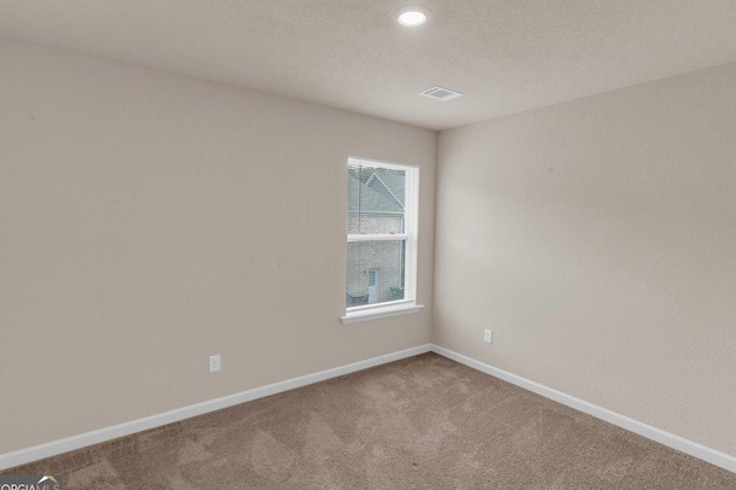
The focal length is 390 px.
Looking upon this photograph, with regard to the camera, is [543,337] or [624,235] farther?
[543,337]

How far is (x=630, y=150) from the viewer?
2.72 metres

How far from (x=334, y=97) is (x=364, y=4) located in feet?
4.41

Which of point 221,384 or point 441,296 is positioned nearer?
point 221,384

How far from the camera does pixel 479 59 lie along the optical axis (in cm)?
233

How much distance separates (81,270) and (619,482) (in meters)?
3.36

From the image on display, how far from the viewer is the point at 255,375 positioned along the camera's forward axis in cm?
311

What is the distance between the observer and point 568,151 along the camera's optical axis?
121 inches

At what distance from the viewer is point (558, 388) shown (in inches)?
125

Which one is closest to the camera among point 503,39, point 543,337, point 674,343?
point 503,39

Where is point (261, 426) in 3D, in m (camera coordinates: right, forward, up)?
(-0.72, 2.70, -1.24)

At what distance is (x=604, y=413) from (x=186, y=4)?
362 centimetres

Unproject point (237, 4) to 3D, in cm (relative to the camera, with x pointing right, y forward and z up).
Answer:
(-59, 179, 109)

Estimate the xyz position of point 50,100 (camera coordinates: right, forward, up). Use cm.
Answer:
(-182, 227, 83)

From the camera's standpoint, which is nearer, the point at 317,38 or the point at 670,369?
the point at 317,38

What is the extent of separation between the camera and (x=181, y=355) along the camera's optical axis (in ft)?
9.10

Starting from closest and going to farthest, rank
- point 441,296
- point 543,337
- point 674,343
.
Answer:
point 674,343 < point 543,337 < point 441,296

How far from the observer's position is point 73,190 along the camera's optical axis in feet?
7.74

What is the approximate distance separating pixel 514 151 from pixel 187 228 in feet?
8.96

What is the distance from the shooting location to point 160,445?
2452mm

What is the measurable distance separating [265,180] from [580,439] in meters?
2.88

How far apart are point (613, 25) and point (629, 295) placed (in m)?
1.78

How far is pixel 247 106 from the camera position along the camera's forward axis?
2.95 m
